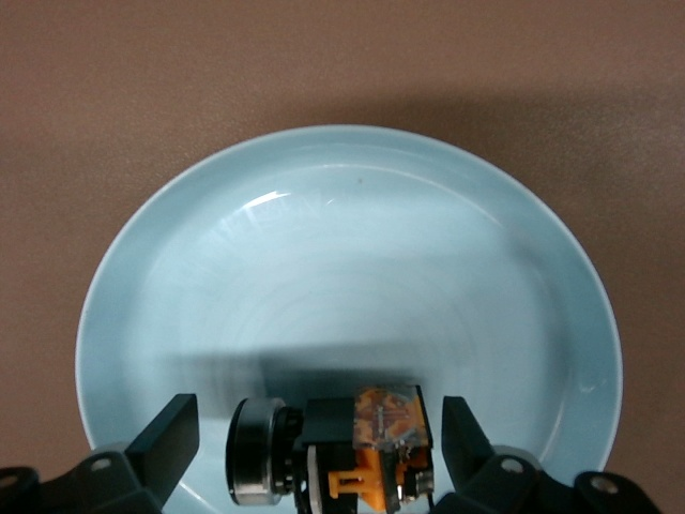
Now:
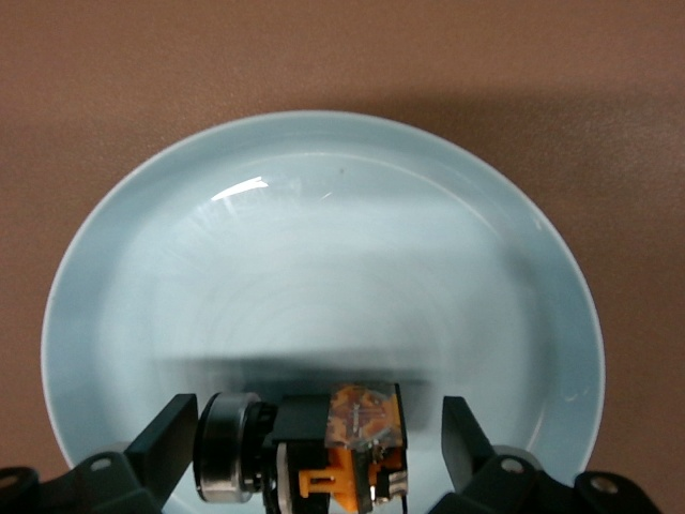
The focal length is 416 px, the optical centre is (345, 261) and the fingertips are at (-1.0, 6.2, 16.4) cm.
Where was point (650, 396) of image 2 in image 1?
[667, 390]
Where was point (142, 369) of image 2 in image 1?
[171, 375]
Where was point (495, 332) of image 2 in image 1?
[510, 327]
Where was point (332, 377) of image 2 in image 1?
[353, 378]
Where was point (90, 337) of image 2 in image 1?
[122, 346]
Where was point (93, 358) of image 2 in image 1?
[125, 365]
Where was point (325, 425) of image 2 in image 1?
[352, 428]
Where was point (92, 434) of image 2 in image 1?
[122, 434]
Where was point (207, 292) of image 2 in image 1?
[231, 301]
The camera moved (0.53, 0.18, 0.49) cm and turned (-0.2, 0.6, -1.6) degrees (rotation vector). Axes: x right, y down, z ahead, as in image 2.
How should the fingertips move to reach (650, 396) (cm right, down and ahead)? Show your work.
Match in image 1: (667, 390)
Lens distortion: small
With the camera's turn undone = (667, 390) rotated by (0.2, -0.6, 1.6) degrees = (656, 396)
Parallax in x = 656 - 650 = 6 px, too small to triangulate
Depth: about 15.5 cm
Right of the camera: about 11.5 cm
Down from the camera: about 5.1 cm
Offset = (right, down, depth) - fingertips = (11.5, 5.1, 15.5) - (-1.0, 6.2, 16.4) = (12.5, -1.1, -0.9) cm
Is that point where the fingertips would close? no
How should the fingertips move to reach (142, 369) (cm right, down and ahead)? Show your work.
Match in image 1: (171, 375)
Lens distortion: small
With the camera's turn undone = (171, 375) rotated by (0.2, -0.6, 1.6) degrees = (163, 369)
Parallax in x = 163 - 142 = 21 px
Pixels from centre = 163 - 345 = -182 px
Depth = (focal length * move right - pixels from centre * move ahead) / parallax = (416 * 0.53 - (-182) * 0.49) / 21 = (220.48 - (-89.18)) / 21 = 309.66 / 21 = 14.7 cm
Right of the camera = (x - centre x) * depth / focal length = (142 - 345) * 14.7 / 416 = -7.2 cm
Down from the camera = (y - centre y) * depth / focal length = (369 - 261) * 14.7 / 416 = 3.8 cm
Offset = (right, down, depth) - fingertips = (-7.2, 3.8, 14.7) - (-1.0, 6.2, 16.4) = (-6.2, -2.4, -1.7) cm
Is that point where the fingertips would close? no
